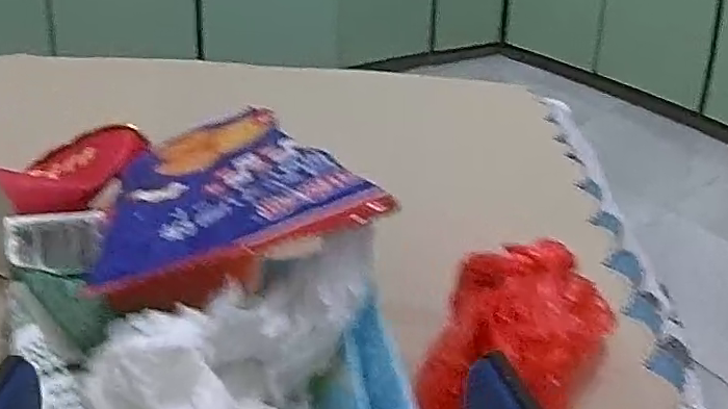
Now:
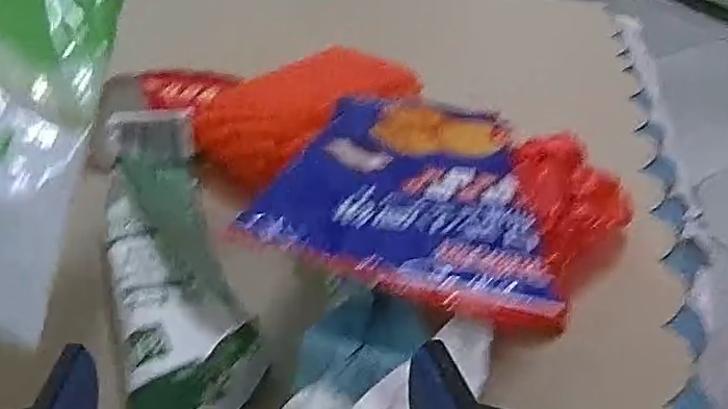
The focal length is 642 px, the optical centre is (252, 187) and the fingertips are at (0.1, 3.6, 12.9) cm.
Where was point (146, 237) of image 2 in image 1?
[66, 377]
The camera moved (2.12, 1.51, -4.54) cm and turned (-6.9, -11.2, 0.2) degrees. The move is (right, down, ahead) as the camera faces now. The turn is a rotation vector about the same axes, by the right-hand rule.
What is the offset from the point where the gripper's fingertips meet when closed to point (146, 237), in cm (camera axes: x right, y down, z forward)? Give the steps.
Same point in image 1: (66, 377)
Lens distortion: too large to triangulate
Depth ≈ 23.9 cm
Right of the camera = (x - centre x) · depth / focal length = (146 - 252) · 23.9 / 642 = -3.9 cm
Down from the camera = (y - centre y) · depth / focal length = (237 - 187) · 23.9 / 642 = 1.9 cm
From the fingertips = (right, down, depth) - fingertips = (-3.9, 1.9, 23.9) - (0.1, 3.6, 12.9) = (-4.0, -1.7, 11.0) cm
Is that point where the fingertips would close? no
